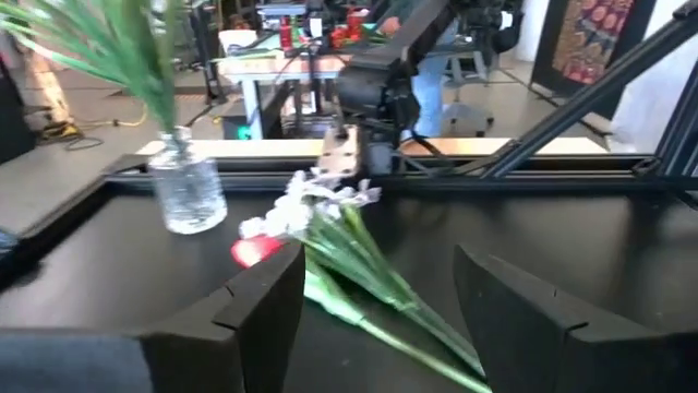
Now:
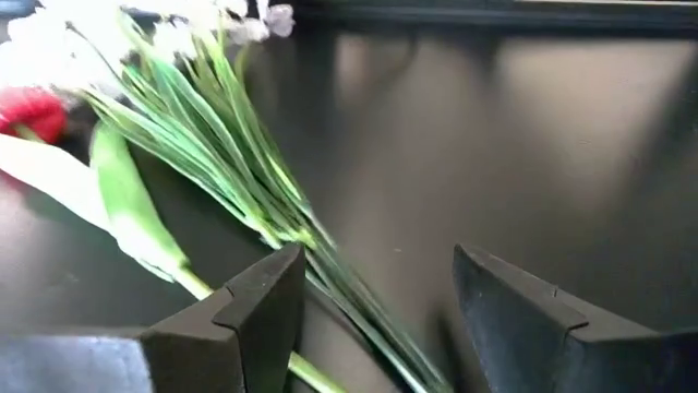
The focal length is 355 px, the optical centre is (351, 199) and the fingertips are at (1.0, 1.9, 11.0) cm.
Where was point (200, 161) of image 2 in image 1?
[351, 264]
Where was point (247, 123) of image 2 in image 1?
[371, 245]
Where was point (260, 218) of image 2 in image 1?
[390, 296]
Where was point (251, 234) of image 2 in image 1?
[390, 307]
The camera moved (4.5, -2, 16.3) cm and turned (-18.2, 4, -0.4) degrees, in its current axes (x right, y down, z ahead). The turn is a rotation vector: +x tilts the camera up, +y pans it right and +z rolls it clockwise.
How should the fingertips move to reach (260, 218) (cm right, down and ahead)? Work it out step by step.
In image 1: (390, 296)
Lens distortion: small
With the camera's turn undone = (390, 296) rotated by (18.2, -4, 0.4) degrees = (364, 181)
Shift in x = 364 - 260 = 104 px
Pixels from centre = 364 - 351 = 13 px
Depth = (focal length * move right - pixels from centre * move ahead) / shift = (355 * 4.5 - 13 * 16.3) / 104 = (1597.5 - 211.9) / 104 = 1385.6 / 104 = 13.3 cm
Right of the camera = (x - centre x) * depth / focal length = (260 - 351) * 13.3 / 355 = -3.4 cm
Down from the camera = (y - centre y) * depth / focal length = (218 - 199) * 13.3 / 355 = 0.7 cm
Offset = (right, down, depth) - fingertips = (-3.4, 0.7, 13.3) - (1.0, 1.9, 11.0) = (-4.4, -1.2, 2.3) cm
If I closed now, would that point be between the fingertips? no
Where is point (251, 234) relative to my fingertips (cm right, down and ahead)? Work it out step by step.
In image 1: (390, 307)
Lens distortion: small
With the camera's turn undone = (390, 307) rotated by (18.2, -4, 0.4) degrees = (363, 191)
Shift in x = 363 - 251 = 112 px
Pixels from centre = 363 - 351 = 12 px
Depth = (focal length * move right - pixels from centre * move ahead) / shift = (355 * 4.5 - 12 * 16.3) / 112 = (1597.5 - 195.6) / 112 = 1401.9 / 112 = 12.5 cm
Right of the camera = (x - centre x) * depth / focal length = (251 - 351) * 12.5 / 355 = -3.5 cm
Down from the camera = (y - centre y) * depth / focal length = (234 - 199) * 12.5 / 355 = 1.2 cm
Offset = (right, down, depth) - fingertips = (-3.5, 1.2, 12.5) - (1.0, 1.9, 11.0) = (-4.5, -0.7, 1.5) cm
If I closed now, would that point be between the fingertips? no
